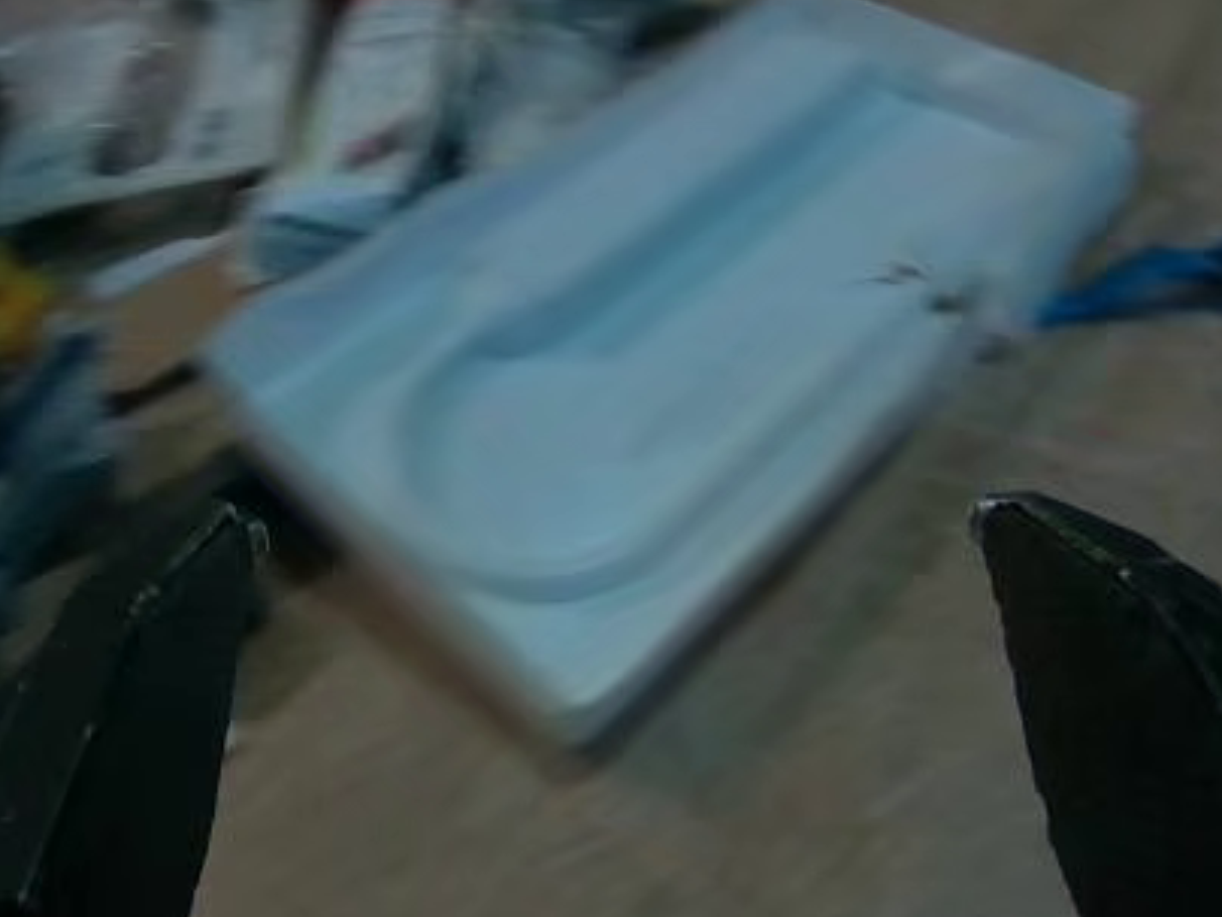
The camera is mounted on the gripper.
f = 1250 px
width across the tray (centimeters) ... 10.1
